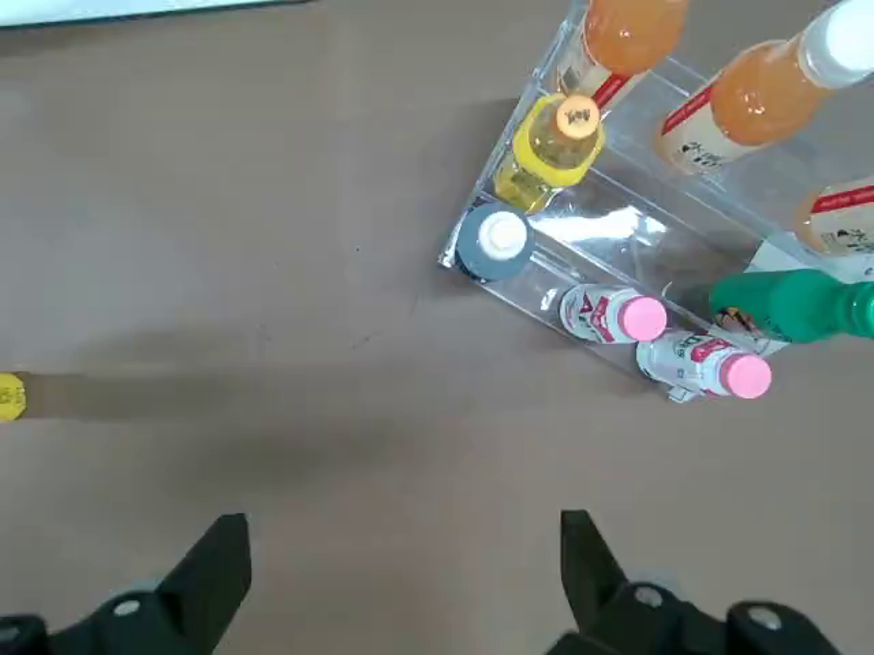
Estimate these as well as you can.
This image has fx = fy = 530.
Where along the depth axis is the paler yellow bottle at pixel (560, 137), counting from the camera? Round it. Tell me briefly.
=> 0.35 m, roughly.
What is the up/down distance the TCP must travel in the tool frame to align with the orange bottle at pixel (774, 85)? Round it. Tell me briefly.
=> Looks like 0.18 m up.
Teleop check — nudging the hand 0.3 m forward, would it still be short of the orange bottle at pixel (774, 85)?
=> Nope
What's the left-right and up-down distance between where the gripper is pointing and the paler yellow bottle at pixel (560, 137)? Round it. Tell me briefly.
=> Move 0.09 m right and 0.16 m up.
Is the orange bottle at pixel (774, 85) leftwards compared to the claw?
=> Nope
